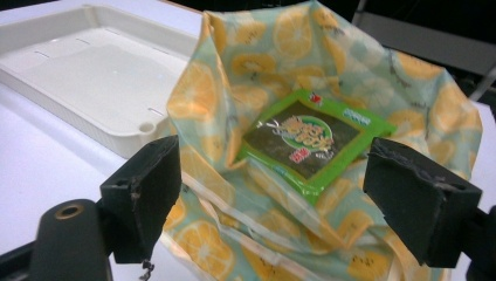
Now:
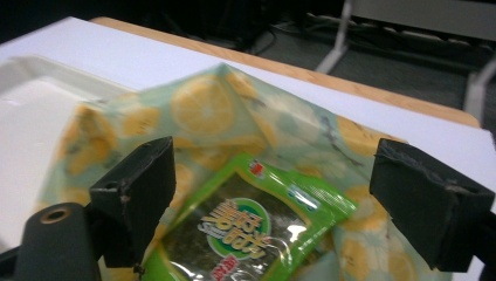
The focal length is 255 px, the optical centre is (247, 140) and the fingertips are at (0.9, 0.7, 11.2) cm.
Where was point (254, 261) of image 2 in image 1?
[322, 152]
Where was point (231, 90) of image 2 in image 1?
[313, 24]
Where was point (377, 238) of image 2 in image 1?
[418, 139]
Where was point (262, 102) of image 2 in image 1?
[342, 30]
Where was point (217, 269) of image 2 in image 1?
[294, 155]
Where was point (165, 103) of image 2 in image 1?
[271, 21]
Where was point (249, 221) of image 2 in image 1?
[314, 129]
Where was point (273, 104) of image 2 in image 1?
[349, 33]
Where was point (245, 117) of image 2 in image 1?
[317, 49]
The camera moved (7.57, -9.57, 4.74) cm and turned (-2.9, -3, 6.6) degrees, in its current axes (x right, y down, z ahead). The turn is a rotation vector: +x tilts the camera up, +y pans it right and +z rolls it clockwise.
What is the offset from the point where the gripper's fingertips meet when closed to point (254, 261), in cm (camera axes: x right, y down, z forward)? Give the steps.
Match in image 1: (322, 152)
Lens distortion: small
Without the rotation = (322, 152) rotated by (2.9, 3, -6.6) degrees = (337, 130)
Parallax in y = 130 - 261 = -131 px
Pixels from centre = 130 - 140 = -10 px
Depth = (focal length · move down - pixels from centre · move ahead) / parallax = (255 · (-9.57) - (-10) · 4.74) / (-131) = (-2440.35 - (-47.4)) / (-131) = -2392.95 / (-131) = 18.3 cm
Right of the camera = (x - centre x) · depth / focal length = (254 - 247) · 18.3 / 255 = 0.5 cm
Down from the camera = (y - centre y) · depth / focal length = (261 - 140) · 18.3 / 255 = 8.7 cm
From the fingertips = (right, down, depth) - fingertips = (0.5, 8.7, 18.3) - (0.9, 0.7, 11.2) = (-0.4, 8.0, 7.1) cm
Would closing now pinch that exact spot? no
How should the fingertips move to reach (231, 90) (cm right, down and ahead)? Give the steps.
Match in image 1: (313, 24)
Lens distortion: small
Without the rotation = (313, 24) rotated by (2.9, 3, -6.6) degrees = (314, -2)
Parallax in y = -2 - 90 = -92 px
Pixels from centre = -2 - 140 = -142 px
Depth = (focal length · move down - pixels from centre · move ahead) / parallax = (255 · (-9.57) - (-142) · 4.74) / (-92) = (-2440.35 - (-673.08)) / (-92) = -1767.27 / (-92) = 19.2 cm
Right of the camera = (x - centre x) · depth / focal length = (231 - 247) · 19.2 / 255 = -1.2 cm
Down from the camera = (y - centre y) · depth / focal length = (90 - 140) · 19.2 / 255 = -3.8 cm
From the fingertips = (right, down, depth) - fingertips = (-1.2, -3.8, 19.2) - (0.9, 0.7, 11.2) = (-2.1, -4.5, 8.0) cm
Would closing now pinch that exact spot? no
